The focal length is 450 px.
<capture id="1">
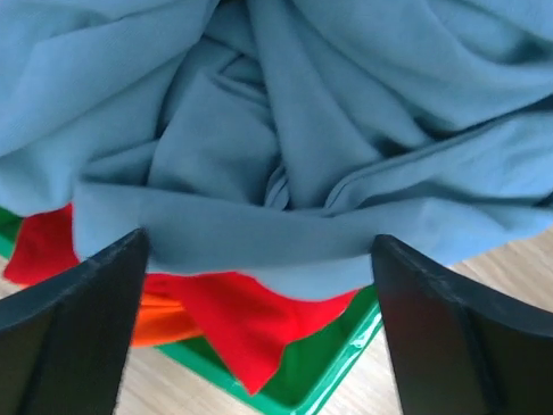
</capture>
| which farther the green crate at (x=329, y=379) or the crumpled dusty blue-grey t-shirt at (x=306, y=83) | the green crate |
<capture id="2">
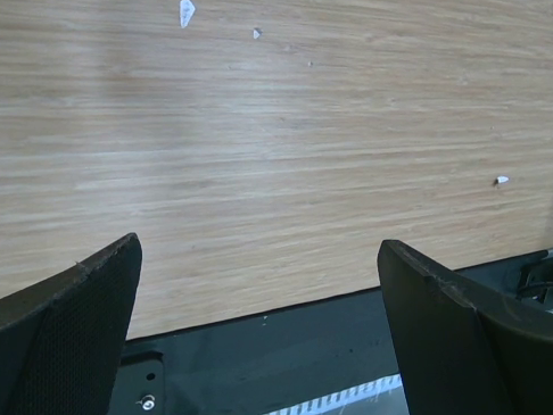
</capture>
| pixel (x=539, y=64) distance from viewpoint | 41.0 centimeters |
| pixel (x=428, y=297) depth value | 10.4 centimeters |
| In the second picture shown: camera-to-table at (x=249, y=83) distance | 29.3 centimeters |
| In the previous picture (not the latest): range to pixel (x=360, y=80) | 14.9 centimeters |
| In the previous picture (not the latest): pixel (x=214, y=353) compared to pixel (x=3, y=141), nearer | pixel (x=3, y=141) |
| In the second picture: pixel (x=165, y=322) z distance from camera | 33.1 centimeters |
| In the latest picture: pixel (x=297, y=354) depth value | 39.9 centimeters |
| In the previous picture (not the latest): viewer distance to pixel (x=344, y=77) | 14.9 centimeters |
